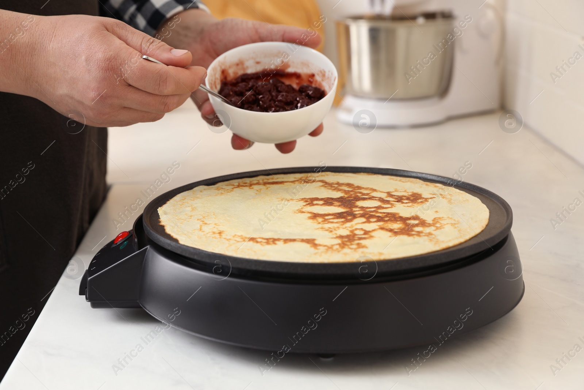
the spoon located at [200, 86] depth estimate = 79 cm
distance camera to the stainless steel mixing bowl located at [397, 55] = 130 cm
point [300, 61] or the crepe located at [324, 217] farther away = point [300, 61]
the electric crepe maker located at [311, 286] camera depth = 62 cm
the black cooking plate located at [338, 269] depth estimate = 62 cm
